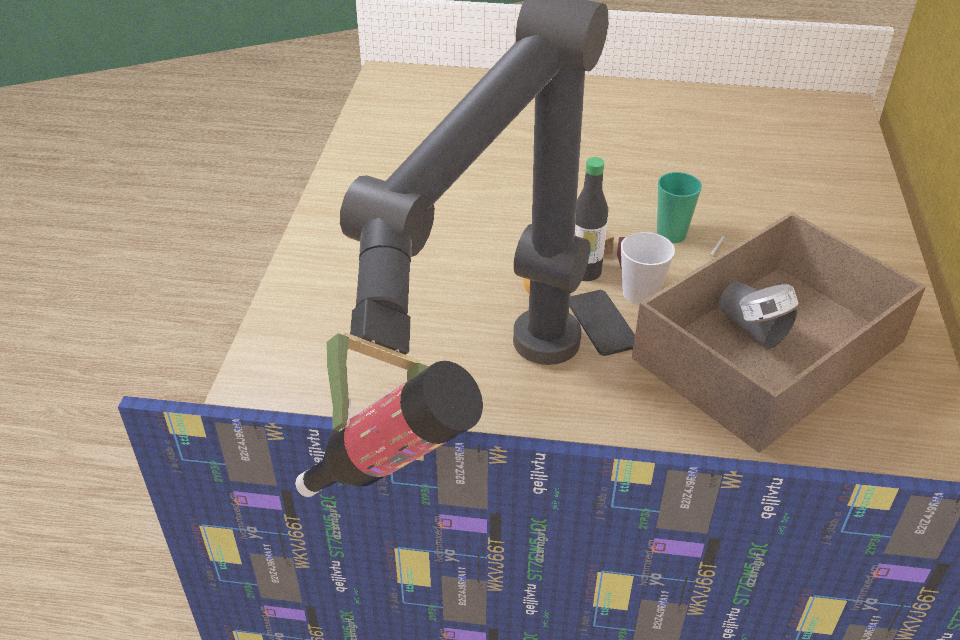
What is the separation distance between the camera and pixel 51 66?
3.76m

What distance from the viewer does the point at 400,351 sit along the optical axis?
1.16m

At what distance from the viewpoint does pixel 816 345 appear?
1.61 m

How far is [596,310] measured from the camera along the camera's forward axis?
1669 mm

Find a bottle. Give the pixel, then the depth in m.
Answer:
(398,429), 0.999 m

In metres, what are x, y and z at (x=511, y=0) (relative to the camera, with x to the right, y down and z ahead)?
(0.139, -1.406, 4.295)

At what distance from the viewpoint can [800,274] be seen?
5.677ft

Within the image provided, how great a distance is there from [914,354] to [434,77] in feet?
4.08

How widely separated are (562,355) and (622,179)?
0.56 m

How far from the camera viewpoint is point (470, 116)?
1217 mm

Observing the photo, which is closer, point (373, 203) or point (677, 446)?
point (373, 203)

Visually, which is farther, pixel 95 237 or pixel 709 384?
pixel 95 237

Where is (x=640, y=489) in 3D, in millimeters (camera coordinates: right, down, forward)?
(201, 212, 1222)

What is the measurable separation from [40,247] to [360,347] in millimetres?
2232

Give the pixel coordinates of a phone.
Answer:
[602,322]

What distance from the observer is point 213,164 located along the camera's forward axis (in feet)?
10.96

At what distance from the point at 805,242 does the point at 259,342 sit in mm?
948

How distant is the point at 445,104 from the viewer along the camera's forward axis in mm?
2203

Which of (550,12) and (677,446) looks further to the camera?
(677,446)
